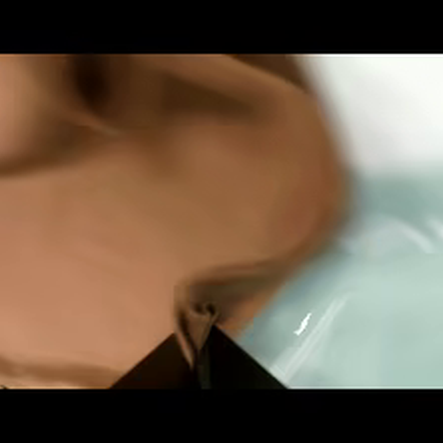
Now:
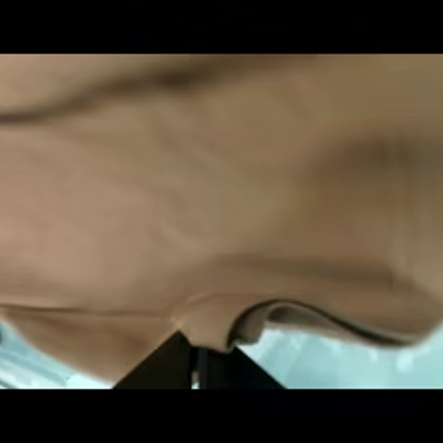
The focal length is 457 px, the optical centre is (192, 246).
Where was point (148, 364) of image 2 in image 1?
on the gripper
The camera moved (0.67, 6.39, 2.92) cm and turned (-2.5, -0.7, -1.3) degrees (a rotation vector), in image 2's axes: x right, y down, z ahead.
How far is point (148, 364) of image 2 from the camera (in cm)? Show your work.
Match in image 1: it moves with the camera, so can't triangulate
Depth ≈ 15.0 cm
